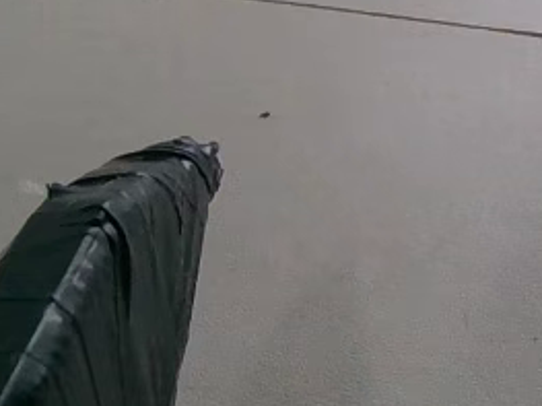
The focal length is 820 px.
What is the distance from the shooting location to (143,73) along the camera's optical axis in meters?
0.196

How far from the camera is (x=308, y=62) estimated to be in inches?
7.72

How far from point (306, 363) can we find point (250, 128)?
0.061 metres

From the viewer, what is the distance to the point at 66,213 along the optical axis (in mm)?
76

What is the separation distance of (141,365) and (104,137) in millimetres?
106

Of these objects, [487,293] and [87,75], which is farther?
[87,75]

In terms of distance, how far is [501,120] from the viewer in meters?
0.177

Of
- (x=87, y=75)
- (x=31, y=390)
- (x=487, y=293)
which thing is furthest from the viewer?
(x=87, y=75)

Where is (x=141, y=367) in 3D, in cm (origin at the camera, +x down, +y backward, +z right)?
(1.5, -8.0, -1.2)

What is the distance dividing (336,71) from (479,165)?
45 millimetres

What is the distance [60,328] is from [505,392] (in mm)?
85

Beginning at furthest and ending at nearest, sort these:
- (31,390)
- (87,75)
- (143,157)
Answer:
1. (87,75)
2. (143,157)
3. (31,390)

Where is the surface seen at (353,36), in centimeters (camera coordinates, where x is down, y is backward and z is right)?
(-4.2, -20.4, 2.1)

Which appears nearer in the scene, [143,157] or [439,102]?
[143,157]

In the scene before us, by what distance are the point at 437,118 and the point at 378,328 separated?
59 millimetres

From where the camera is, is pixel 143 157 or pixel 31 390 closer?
pixel 31 390

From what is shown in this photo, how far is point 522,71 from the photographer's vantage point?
0.189 meters

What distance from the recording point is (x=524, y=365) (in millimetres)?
132

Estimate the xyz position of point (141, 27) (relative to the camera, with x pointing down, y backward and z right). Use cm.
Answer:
(-4.5, -21.1, -3.3)

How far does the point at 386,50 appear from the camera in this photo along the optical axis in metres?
0.199

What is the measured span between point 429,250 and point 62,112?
0.088m

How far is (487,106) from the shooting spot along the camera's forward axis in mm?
181

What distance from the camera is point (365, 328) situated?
0.140 meters
